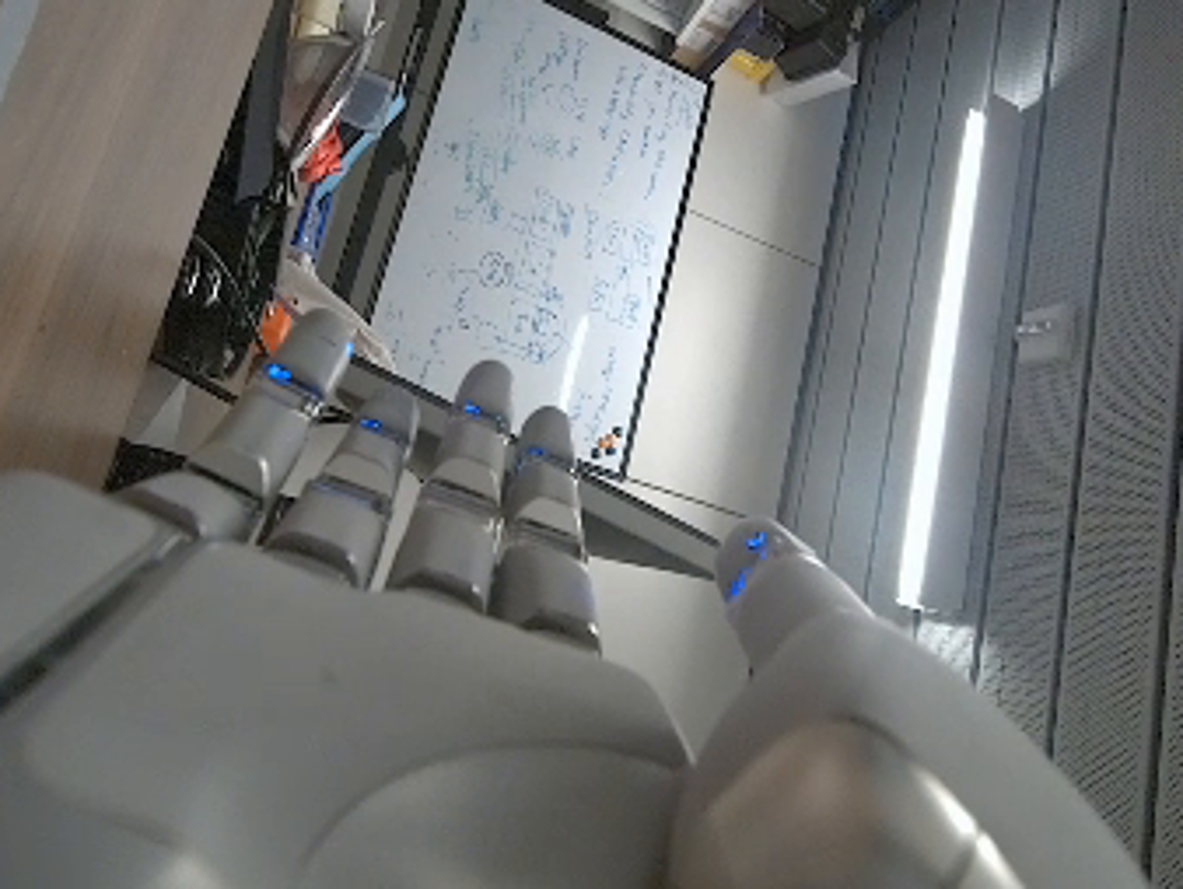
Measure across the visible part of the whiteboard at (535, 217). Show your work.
Physical size ≈ 72.9 cm
Edge pixels: (414, 182), (669, 257)
Size in the image = √((669 − 414)² + (257 − 182)²) = 266 px
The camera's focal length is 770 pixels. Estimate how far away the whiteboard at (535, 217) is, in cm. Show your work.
Distance from the camera = focal length × physical size ÷ size in the image = 770 × 72.9 ÷ 266 = 211.0 cm
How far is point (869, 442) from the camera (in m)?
2.242
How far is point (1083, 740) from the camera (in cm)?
143.5
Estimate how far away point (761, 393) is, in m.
2.587
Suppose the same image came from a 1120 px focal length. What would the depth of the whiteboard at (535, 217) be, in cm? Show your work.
Distance from the camera = focal length × physical size ÷ size in the image = 1120 × 72.9 ÷ 266 = 306.9 cm
